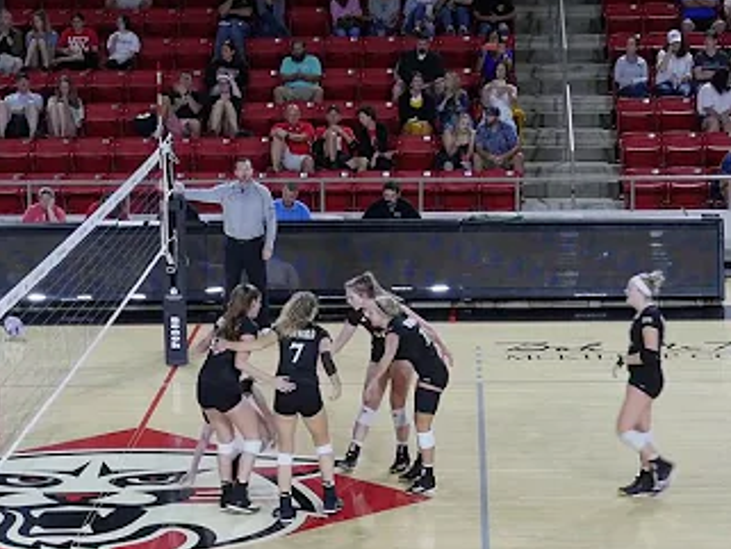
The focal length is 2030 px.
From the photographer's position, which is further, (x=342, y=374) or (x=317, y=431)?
(x=342, y=374)

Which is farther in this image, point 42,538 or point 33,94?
point 33,94

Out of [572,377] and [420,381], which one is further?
[572,377]

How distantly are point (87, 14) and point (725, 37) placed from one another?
32.6ft

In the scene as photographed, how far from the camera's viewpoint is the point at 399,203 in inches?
994

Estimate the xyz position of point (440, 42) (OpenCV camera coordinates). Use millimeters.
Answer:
(1144, -3530, 30942)

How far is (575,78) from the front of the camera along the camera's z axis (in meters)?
31.6

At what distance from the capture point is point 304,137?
92.3 ft

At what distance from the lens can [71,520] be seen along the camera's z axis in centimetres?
1524

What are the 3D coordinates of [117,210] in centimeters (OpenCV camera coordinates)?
(-318, -82, 2619)

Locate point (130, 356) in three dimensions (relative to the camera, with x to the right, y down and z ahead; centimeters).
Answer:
(-252, 88, 2193)

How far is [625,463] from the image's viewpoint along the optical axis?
16.8 meters

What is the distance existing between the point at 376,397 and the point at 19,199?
12793mm

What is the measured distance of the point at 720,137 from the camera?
2866cm

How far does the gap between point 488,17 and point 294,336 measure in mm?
17513

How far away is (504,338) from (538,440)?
5.20 m

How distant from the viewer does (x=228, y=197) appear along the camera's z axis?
2164 centimetres

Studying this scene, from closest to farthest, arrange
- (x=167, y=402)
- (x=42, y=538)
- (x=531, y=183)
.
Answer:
(x=42, y=538) → (x=167, y=402) → (x=531, y=183)

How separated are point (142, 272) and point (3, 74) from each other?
8.07 metres

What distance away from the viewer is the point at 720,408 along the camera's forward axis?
61.8 feet

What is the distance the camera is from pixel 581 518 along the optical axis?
15153 millimetres

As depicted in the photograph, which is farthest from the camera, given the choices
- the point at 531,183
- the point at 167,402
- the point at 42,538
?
the point at 531,183

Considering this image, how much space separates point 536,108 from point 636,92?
1.56 m
